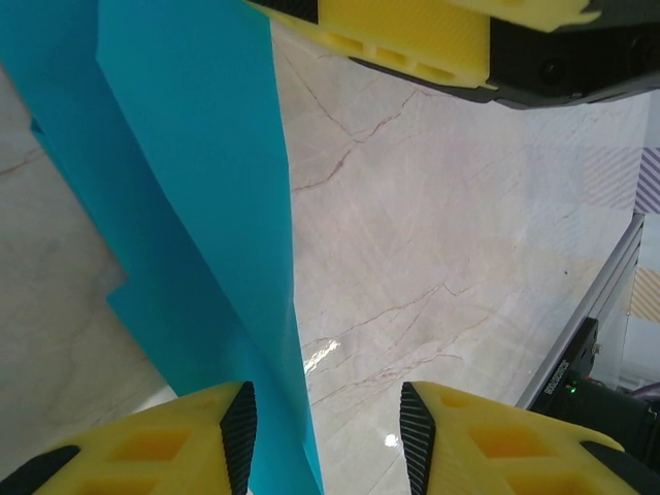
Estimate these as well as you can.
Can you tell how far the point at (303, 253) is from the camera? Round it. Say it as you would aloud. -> Twelve centimetres
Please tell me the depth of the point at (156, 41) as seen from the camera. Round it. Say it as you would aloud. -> Eight centimetres
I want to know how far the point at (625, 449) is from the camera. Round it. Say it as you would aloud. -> Thirty-one centimetres
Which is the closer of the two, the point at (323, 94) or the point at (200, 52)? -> The point at (200, 52)
